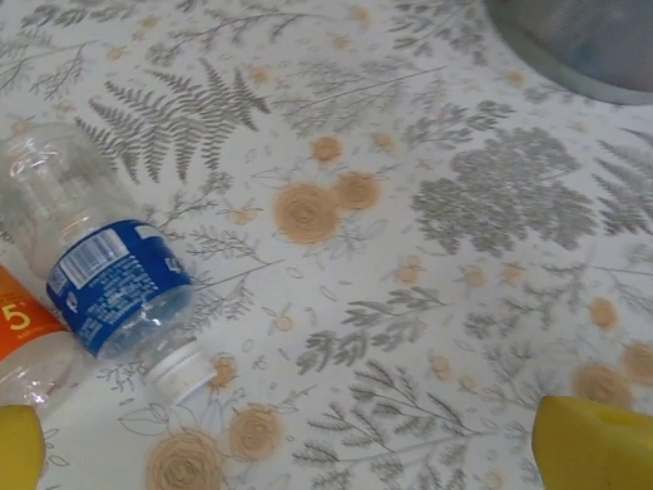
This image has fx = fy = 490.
What direction should the gripper shift laterally to get closer to the blue-labelled bottle at (109, 271)?
[A] left
[B] right
[A]
Toward the blue-labelled bottle at (109, 271), does the white cap at (181, 375) need to move up or down in the image?
[A] up
[B] down
[A]
gripper needs to avoid the white cap at (181, 375) — move left or right?
[A] right
[B] left
[A]
